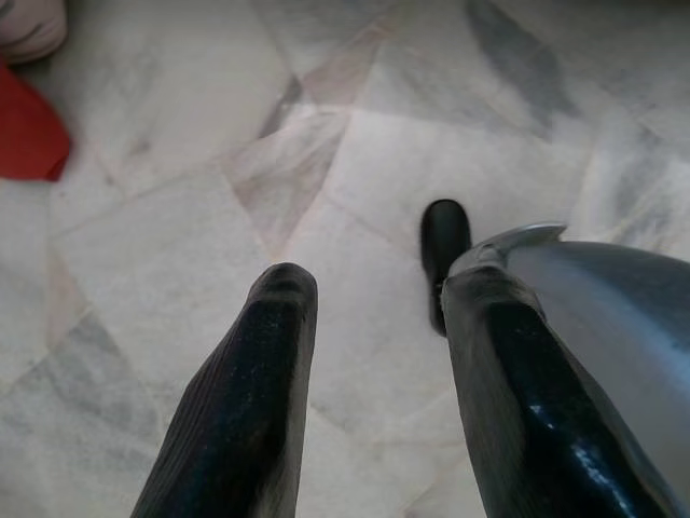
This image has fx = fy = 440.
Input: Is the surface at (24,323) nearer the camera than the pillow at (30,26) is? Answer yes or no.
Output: No.
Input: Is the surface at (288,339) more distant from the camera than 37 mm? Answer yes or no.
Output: Yes.
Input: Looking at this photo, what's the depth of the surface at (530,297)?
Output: 78 mm.
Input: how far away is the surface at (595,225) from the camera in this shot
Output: 603 mm.
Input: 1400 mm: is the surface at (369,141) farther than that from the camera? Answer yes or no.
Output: No.
